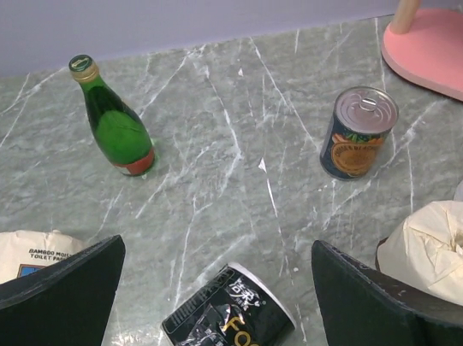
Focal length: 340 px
Which way should the gripper move sideways to bump into the tin can at [365, 115], left or right, from the camera's view?
=> Right.
Would the left-right distance between the tin can at [365, 115] and the green bottle at [121, 136] start shrinking if the tin can at [365, 115] rolled toward the left of the picture?
=> Yes.
If the green bottle at [121, 136] is the target, is a leftward correction in the camera view the wrong move?
=> No.
